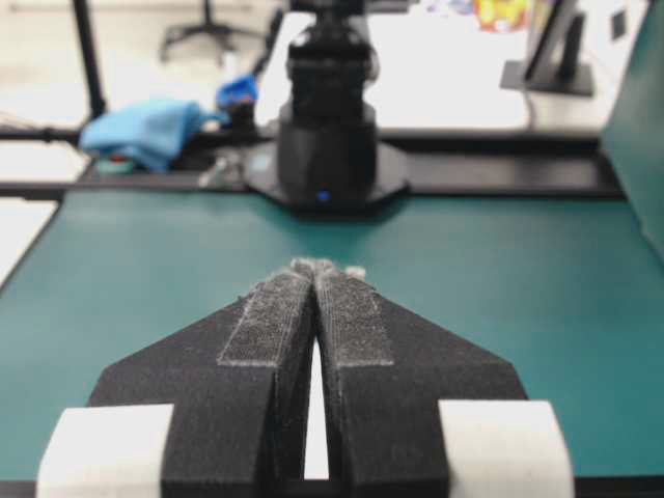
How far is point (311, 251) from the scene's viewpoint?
26.81 inches

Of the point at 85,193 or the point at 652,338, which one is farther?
the point at 85,193

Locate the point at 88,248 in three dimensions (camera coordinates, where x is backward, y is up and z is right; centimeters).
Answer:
(-67.9, 1.0, -24.1)

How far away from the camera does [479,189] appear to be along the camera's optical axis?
0.768m

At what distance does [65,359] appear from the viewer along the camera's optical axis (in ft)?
1.812

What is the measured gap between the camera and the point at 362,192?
2.359ft

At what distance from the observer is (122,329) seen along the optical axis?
23.03 inches

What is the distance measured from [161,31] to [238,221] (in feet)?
9.492

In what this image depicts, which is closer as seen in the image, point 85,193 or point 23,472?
point 23,472

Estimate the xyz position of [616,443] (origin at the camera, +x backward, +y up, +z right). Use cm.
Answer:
(-48.1, -13.2, 20.6)

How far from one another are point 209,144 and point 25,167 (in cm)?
22.9

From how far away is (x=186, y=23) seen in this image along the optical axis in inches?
130.39

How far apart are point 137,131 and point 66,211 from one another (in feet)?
0.390

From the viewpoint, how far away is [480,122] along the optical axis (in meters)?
0.978

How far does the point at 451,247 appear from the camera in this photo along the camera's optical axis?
2.272 ft

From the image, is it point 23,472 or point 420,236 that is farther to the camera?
point 420,236

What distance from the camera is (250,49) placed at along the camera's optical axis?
2.970 meters

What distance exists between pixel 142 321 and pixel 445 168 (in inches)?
16.26

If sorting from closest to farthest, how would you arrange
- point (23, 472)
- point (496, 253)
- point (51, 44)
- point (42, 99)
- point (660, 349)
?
point (23, 472) → point (660, 349) → point (496, 253) → point (42, 99) → point (51, 44)

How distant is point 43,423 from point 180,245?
24.1 centimetres

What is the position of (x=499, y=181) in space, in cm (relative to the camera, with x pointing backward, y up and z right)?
(-79.1, 9.1, 20.2)

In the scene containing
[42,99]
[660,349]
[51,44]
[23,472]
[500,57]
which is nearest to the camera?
[23,472]

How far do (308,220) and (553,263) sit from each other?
0.841ft
